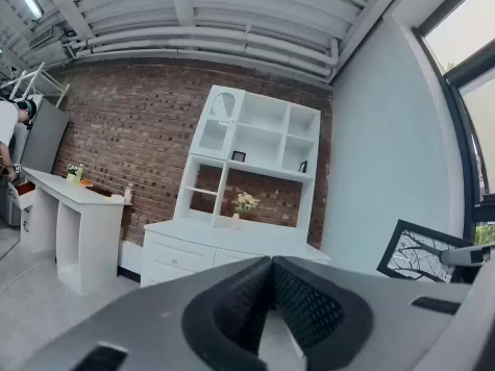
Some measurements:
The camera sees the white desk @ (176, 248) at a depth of 662mm.
